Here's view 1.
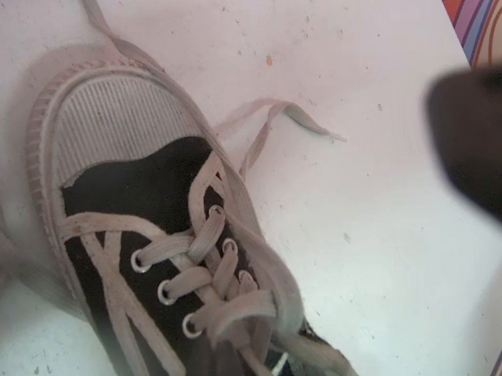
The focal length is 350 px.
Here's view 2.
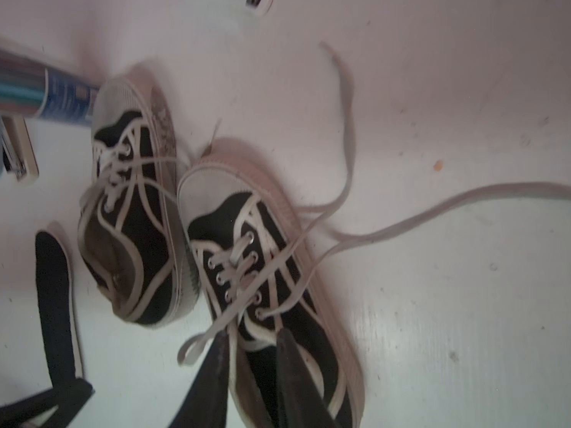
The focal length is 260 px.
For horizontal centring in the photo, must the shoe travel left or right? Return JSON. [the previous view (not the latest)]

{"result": "right"}

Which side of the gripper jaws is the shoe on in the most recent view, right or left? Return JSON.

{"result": "left"}

